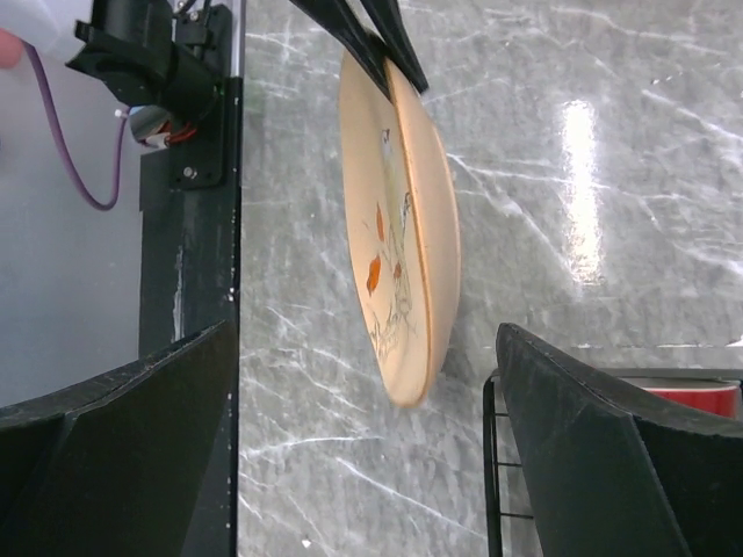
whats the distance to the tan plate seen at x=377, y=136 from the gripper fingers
about 161mm
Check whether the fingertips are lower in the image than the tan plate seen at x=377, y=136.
yes
